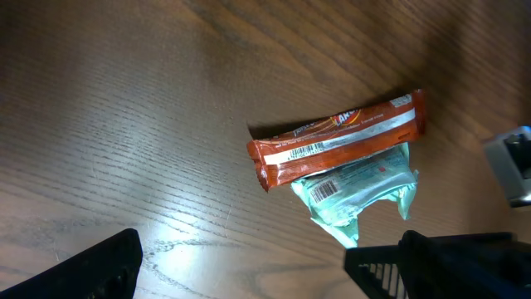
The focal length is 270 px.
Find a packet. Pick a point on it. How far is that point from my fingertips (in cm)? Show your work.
Where the fingertips would meet: pixel (265, 245), depth ≈ 9.5 cm
Packet: pixel (336, 192), depth ≈ 24.6 cm
Forward = object depth − fingertip depth = 24.6 − 9.5 = 15.1 cm
Right of the fingertips ≈ 6.3 cm
Down from the fingertips ≈ 0.5 cm
Straight-line distance = √(forward² + right² + down²) = √(15.1² + 6.3² + 0.5²) = 16.4 cm
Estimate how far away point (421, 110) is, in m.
0.255
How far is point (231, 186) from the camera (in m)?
0.258
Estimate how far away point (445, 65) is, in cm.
26.7
